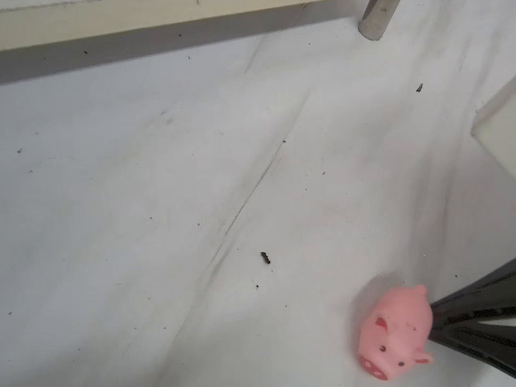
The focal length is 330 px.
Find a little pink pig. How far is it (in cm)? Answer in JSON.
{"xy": [399, 323], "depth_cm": 16.6}
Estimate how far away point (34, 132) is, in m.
0.181
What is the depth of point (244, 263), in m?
0.183
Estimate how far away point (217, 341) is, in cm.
16.3
